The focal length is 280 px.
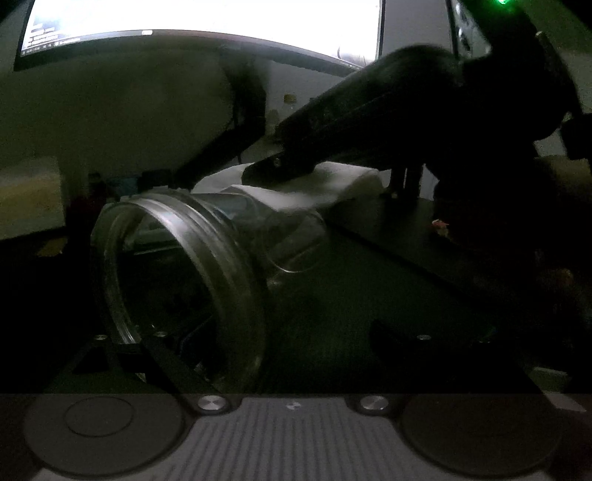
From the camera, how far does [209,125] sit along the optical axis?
0.694 meters

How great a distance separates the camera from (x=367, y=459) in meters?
0.041

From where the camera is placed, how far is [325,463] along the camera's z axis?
40mm

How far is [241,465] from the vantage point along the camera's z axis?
0.039 meters

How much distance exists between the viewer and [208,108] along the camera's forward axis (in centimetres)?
67.2

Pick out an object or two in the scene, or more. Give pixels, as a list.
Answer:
- glowing monitor (200, 23)
- clear jar (208, 267)
- white tissue (319, 189)

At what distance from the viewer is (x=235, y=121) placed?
72.0cm

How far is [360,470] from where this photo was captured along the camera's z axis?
3.8cm

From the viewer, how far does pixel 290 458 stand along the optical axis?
4.2 cm
